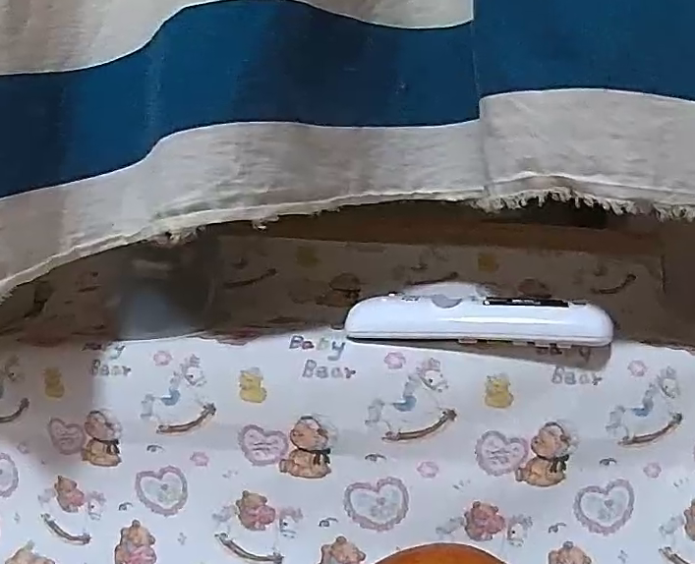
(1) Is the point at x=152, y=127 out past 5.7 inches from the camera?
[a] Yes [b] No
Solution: [a] Yes
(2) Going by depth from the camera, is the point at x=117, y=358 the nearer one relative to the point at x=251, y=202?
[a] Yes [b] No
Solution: [b] No
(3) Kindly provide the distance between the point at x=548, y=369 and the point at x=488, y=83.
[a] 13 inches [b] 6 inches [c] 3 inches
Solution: [b] 6 inches
